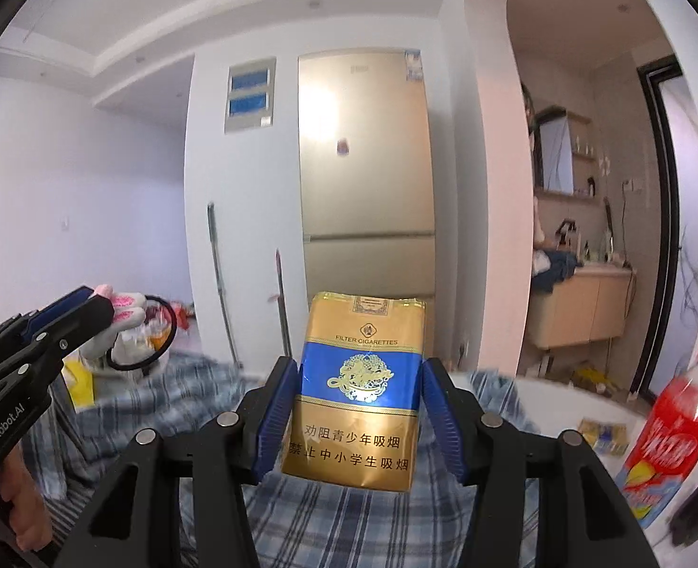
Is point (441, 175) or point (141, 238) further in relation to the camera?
point (141, 238)

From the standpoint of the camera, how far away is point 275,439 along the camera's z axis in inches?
3.16

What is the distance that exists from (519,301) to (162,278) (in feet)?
11.400

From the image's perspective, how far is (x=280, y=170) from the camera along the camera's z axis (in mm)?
1581

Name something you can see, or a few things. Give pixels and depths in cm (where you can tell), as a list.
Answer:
- red soda bottle (679, 422)
- blue plaid cloth (338, 531): 21.8 cm

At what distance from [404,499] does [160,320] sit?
2.872m

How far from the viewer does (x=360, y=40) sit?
1369mm

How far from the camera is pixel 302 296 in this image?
5.680ft

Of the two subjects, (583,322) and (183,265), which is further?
(183,265)

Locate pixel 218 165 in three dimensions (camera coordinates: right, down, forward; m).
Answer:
(-0.823, -0.747, 1.595)

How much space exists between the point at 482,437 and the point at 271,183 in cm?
173.4

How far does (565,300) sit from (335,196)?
1200 mm

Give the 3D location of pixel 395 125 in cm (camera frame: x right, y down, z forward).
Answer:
(17.8, -62.2, 101.7)

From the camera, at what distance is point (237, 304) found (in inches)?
70.01

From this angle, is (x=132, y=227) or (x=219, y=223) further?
(x=132, y=227)

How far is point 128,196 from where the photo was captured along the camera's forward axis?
233.0 centimetres

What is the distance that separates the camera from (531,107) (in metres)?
1.042

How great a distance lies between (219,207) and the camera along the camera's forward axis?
5.426 ft
